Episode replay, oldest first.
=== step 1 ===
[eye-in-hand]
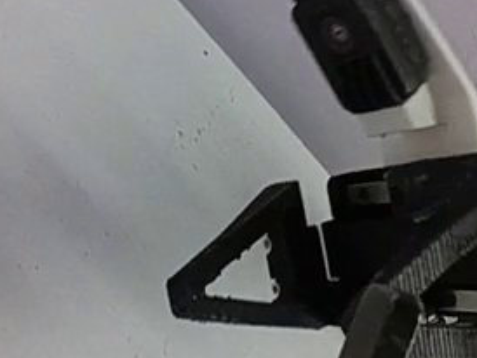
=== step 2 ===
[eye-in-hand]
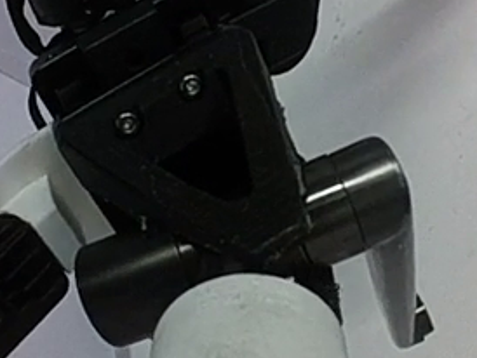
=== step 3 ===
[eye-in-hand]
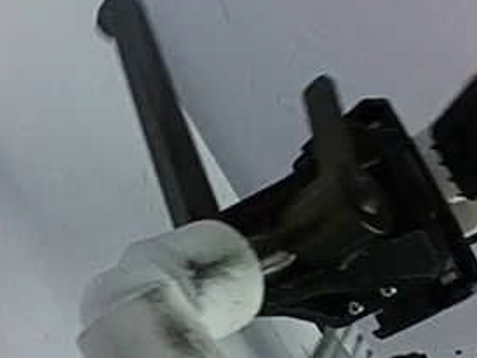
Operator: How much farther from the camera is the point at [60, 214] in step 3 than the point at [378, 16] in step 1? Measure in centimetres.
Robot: 31.0
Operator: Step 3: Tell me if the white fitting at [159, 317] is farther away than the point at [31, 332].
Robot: No
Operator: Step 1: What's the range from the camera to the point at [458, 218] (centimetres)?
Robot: 15.1
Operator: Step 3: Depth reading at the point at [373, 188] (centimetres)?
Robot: 21.1
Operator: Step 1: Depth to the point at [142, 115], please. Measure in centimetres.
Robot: 50.6
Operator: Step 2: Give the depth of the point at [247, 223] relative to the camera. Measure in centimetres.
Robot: 12.7
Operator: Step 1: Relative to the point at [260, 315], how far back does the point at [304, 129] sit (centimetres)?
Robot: 45.8
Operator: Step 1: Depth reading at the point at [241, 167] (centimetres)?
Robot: 57.1
